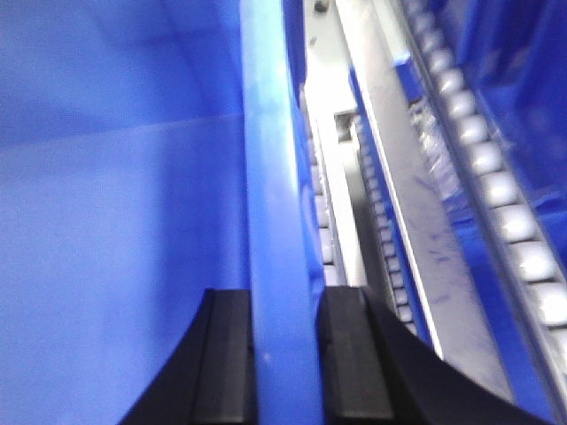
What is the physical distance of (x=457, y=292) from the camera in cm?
31.7

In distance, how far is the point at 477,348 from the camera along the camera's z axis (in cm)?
29.5

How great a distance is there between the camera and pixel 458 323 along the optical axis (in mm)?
304

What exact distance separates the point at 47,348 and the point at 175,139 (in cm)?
16.0

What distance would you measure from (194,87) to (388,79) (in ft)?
0.81

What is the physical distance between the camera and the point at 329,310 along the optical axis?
0.329ft

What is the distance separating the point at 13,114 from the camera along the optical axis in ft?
1.00

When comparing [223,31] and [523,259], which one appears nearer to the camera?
[223,31]

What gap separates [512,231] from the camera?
370 millimetres

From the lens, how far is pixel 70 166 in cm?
32.3

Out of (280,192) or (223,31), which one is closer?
(280,192)

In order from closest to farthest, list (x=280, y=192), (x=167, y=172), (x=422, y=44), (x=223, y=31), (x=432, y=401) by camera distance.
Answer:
(x=432, y=401) → (x=280, y=192) → (x=223, y=31) → (x=167, y=172) → (x=422, y=44)

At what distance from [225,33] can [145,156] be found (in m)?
0.12

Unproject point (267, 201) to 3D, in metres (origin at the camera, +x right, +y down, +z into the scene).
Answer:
(-0.004, 0.001, 0.114)

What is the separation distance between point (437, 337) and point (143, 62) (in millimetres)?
262

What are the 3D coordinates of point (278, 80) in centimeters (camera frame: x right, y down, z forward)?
(-0.1, -3.7, 13.7)

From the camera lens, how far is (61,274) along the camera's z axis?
29.4cm

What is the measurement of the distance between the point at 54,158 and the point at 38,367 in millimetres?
146

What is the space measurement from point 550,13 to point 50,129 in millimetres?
401

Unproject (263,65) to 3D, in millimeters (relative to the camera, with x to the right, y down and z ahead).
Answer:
(-6, -43, 142)

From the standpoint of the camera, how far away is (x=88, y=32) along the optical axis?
242 mm

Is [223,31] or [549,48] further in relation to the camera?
[549,48]

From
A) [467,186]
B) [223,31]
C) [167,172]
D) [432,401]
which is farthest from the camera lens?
[467,186]
